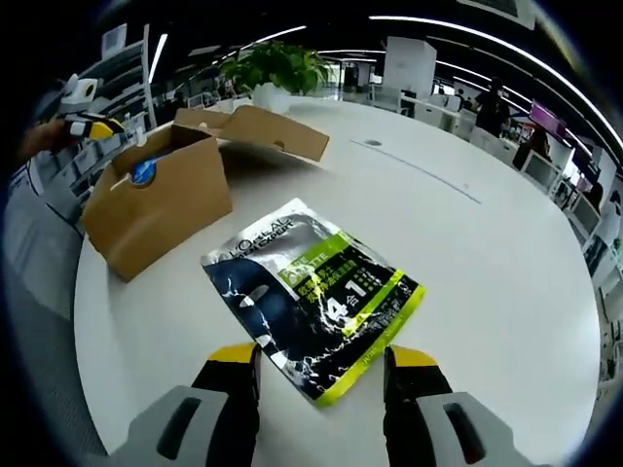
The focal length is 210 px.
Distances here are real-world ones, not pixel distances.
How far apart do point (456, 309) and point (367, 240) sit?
0.10 m

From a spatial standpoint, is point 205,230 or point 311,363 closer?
point 311,363

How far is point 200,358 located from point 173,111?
118.48 inches

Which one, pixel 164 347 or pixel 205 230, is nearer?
pixel 164 347

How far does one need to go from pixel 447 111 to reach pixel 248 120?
319.6 centimetres

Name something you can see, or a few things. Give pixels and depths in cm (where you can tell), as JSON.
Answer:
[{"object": "table", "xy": [487, 272], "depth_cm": 16.8}, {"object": "shoe box", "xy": [161, 199], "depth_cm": 13.9}, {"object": "plant", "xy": [277, 70]}]

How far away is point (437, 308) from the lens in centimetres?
14.4

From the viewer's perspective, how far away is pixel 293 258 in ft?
0.56

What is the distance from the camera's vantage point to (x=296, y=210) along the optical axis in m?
0.21

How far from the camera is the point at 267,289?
0.488ft

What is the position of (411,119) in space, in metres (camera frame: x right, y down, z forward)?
(0.413, -0.592, 0.730)

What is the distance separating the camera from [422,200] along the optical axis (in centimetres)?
24.8

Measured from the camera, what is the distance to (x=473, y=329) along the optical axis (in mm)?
128

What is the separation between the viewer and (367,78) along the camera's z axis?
4.01m

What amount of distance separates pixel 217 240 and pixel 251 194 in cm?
8.4

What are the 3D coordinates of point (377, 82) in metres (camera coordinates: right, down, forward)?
(1.513, -4.442, 3.959)

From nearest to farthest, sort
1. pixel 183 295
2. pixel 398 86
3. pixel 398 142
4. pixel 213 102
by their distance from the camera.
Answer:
pixel 183 295 < pixel 398 142 < pixel 398 86 < pixel 213 102

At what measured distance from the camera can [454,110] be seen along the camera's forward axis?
325.2 cm
